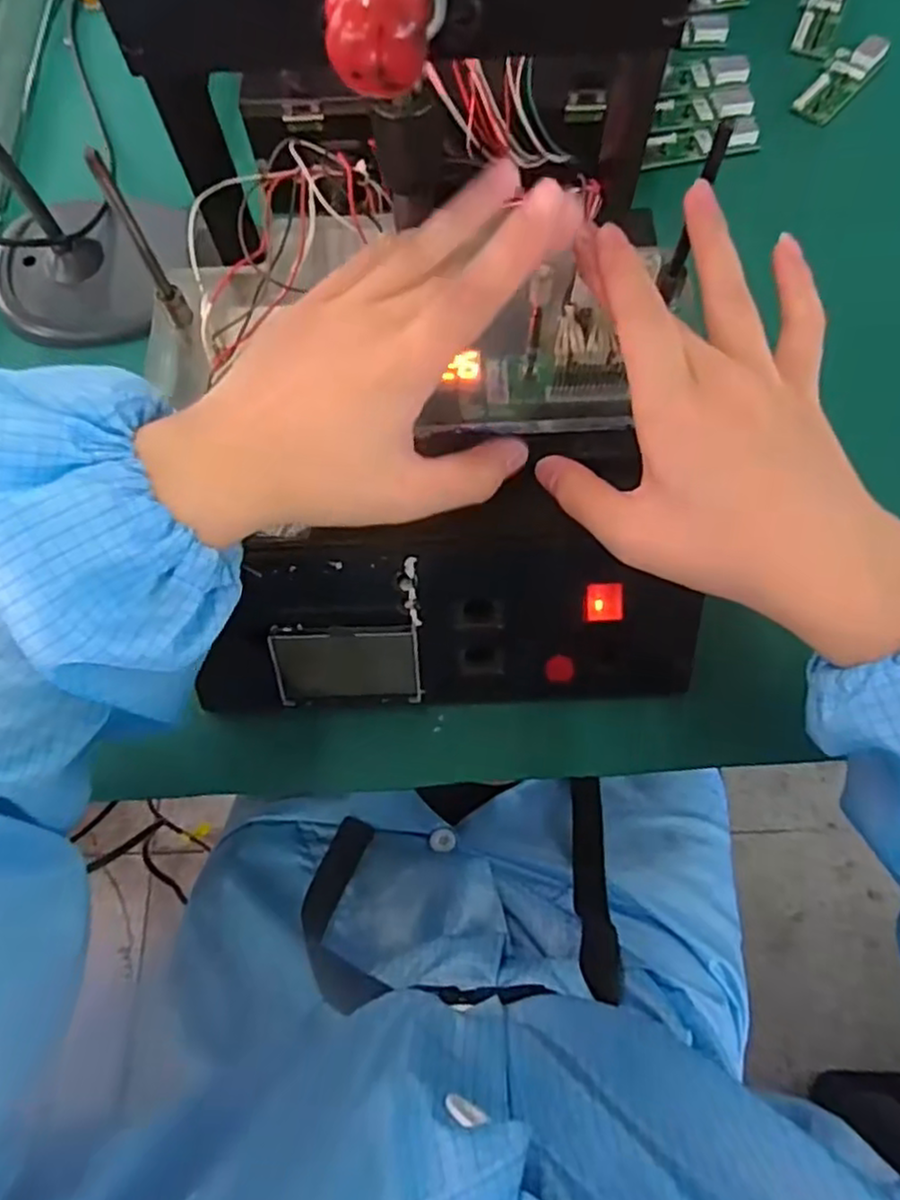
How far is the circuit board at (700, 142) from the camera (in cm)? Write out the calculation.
Opposite edges: (644, 155), (760, 131)
Physical span ≈ 8.8 cm
Apparent span = √((760 − 644)² + (155 − 131)²) = 118 px
Focal length ≈ 710 px
Distance from the camera = focal length × physical span / apparent span = 710 × 8.8 / 118 = 52.9 cm
